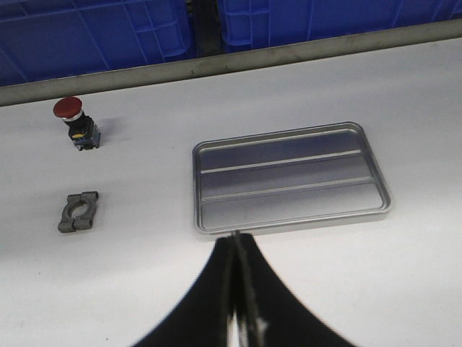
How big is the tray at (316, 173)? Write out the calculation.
Physical size: about 22.9 cm
Edge pixels: (195, 188), (378, 166)
Apparent size = sqrt((378 - 195)^2 + (188 - 166)^2) = 184 px
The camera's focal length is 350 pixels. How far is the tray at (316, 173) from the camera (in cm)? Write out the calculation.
Distance from the camera = focal length * physical size / apparent size = 350 * 22.9 / 184 = 43.6 cm
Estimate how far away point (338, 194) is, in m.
0.430
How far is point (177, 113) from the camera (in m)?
0.554
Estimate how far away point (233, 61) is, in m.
0.583
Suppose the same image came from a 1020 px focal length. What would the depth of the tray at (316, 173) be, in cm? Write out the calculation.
Distance from the camera = focal length * physical size / apparent size = 1020 * 22.9 / 184 = 126.9 cm
